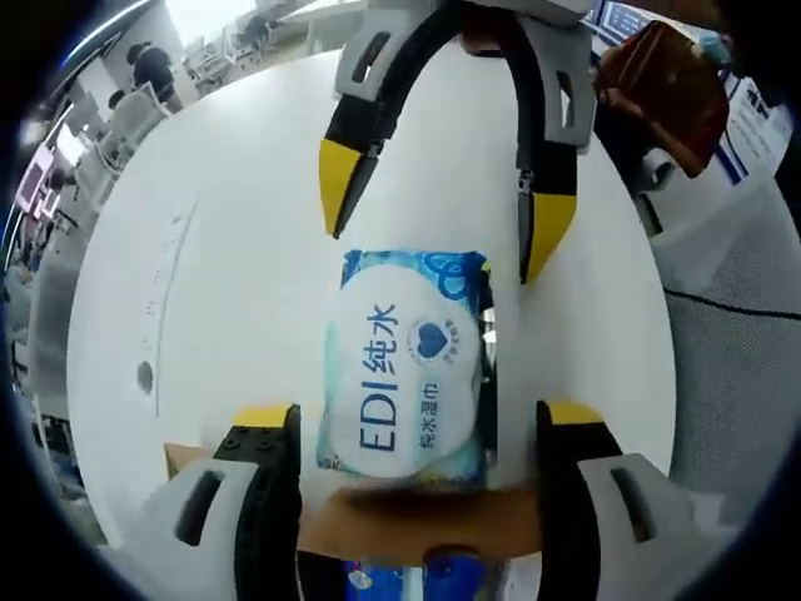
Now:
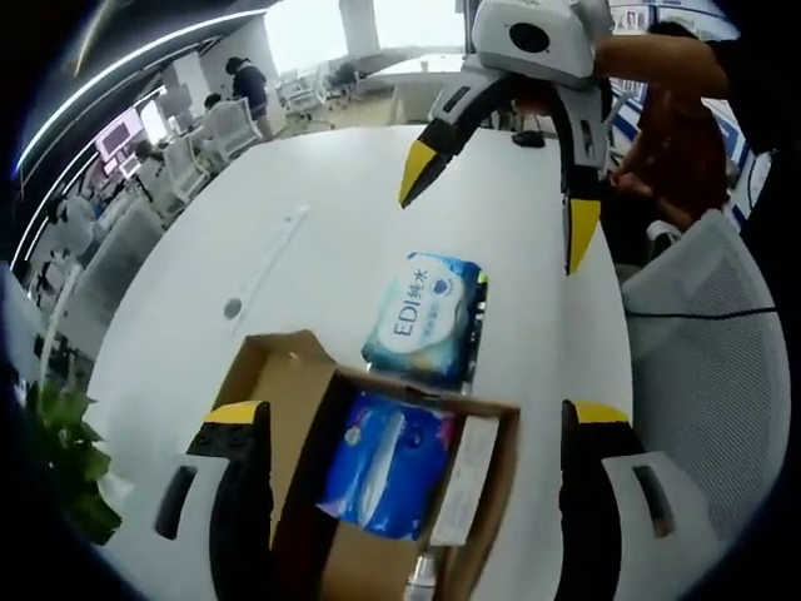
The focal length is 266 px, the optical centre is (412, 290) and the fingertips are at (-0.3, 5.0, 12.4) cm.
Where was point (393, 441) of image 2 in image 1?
[418, 583]
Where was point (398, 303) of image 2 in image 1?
[353, 386]
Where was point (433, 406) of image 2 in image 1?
[463, 552]
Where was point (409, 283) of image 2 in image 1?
[363, 340]
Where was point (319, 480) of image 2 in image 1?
out of view
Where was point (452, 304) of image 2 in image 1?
[464, 376]
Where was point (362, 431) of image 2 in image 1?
[370, 576]
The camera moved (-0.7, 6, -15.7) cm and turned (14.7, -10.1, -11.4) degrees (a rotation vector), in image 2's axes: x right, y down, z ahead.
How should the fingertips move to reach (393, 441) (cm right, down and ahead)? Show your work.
In image 1: (418, 583)
Lens distortion: too large to triangulate
Depth by eye ≈ 19.4 cm
Right of the camera ≈ -1.5 cm
Down from the camera ≈ 12.4 cm
From the fingertips = (right, down, depth) − fingertips = (-1.5, 12.4, 19.4) − (-0.3, 5.0, 12.4) = (-1.2, 7.4, 7.0) cm
Would the fingertips close on that exact spot? no
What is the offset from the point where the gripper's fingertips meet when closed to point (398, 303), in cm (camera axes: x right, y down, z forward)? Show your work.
In image 1: (353, 386)
Lens distortion: small
Corrected for the turn = (353, 386) rotated by (-14.7, 10.1, 11.4) degrees = (370, 457)
Parallax in y = 457 − 303 = 154 px
Pixels from centre = 457 − 290 = 167 px
Depth = (focal length × move down − pixels from centre × move ahead) / parallax = (266 × 6 − 167 × (-15.7)) / 154 = (1596 − (-2621.9)) / 154 = 4217.9 / 154 = 27.4 cm
Right of the camera = (x − centre x) × depth / focal length = (398 − 412) × 27.4 / 266 = -1.4 cm
Down from the camera = (y − centre y) × depth / focal length = (303 − 290) × 27.4 / 266 = 1.3 cm
From the fingertips = (right, down, depth) − fingertips = (-1.4, 1.3, 27.4) − (-0.3, 5.0, 12.4) = (-1.1, -3.7, 15.0) cm
Would the fingertips close on that exact spot? no
